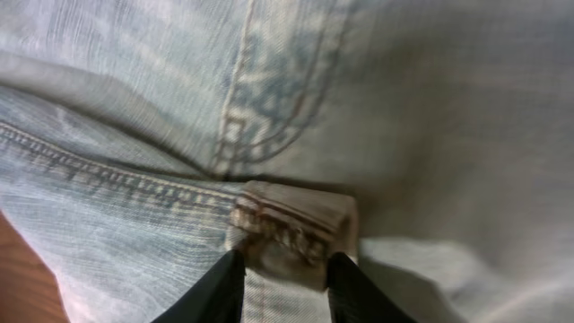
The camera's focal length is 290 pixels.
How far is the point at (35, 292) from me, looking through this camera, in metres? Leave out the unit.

0.249

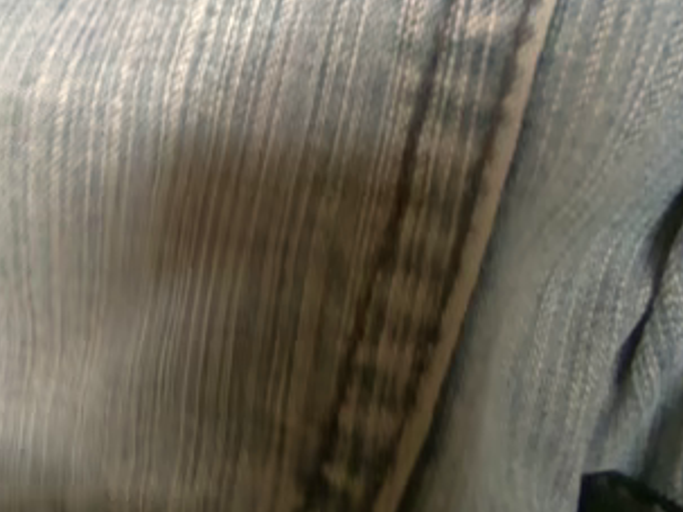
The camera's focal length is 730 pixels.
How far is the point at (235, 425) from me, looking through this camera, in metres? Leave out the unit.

0.119

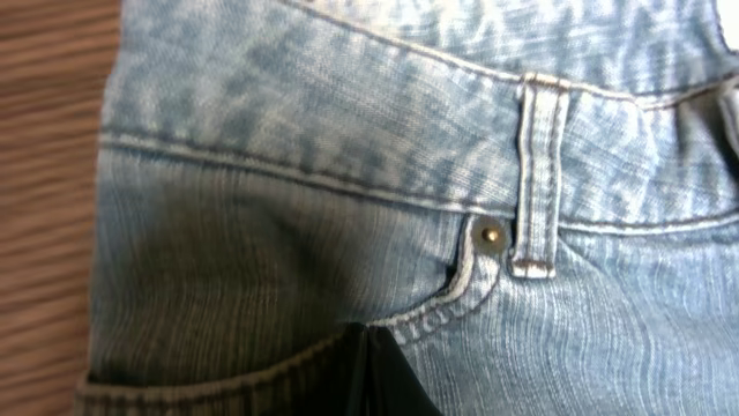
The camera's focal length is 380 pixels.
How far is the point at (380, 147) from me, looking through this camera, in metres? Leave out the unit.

0.108

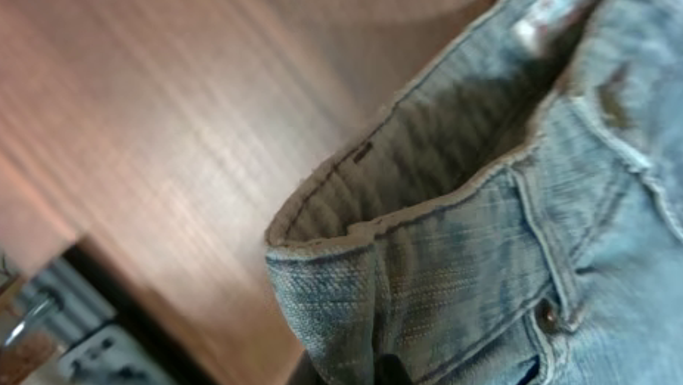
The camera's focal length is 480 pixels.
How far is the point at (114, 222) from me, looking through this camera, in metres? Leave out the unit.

0.298

